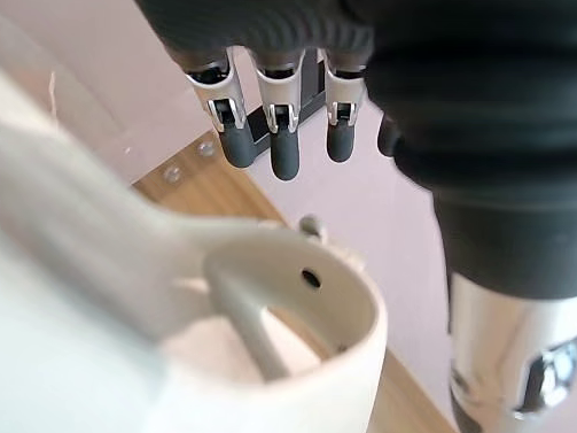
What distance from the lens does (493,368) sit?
7.0cm

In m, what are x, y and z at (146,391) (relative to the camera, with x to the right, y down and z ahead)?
(-0.029, 0.036, 0.072)

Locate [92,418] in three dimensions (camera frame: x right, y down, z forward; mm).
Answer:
(-35, 36, 63)

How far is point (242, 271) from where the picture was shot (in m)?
0.137

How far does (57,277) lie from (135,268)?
0.029 m

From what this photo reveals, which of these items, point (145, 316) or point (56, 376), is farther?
point (145, 316)

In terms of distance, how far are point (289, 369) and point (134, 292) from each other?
2.65 inches

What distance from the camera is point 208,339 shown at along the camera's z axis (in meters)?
0.128

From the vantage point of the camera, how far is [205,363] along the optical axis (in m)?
0.117

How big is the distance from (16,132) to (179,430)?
97 mm

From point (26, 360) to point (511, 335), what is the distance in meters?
0.090

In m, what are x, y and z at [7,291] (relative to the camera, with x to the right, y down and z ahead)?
(-0.057, 0.015, 0.073)

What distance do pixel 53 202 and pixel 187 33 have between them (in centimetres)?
6.6

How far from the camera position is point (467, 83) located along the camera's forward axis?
0.152ft

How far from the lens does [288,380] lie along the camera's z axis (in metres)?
0.092

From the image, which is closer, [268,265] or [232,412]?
[232,412]

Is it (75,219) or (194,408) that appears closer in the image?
(194,408)

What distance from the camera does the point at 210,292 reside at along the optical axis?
143mm

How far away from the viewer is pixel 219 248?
124 millimetres

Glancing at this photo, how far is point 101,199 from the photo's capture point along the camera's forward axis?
0.120 metres

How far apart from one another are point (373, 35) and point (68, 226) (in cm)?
9.7
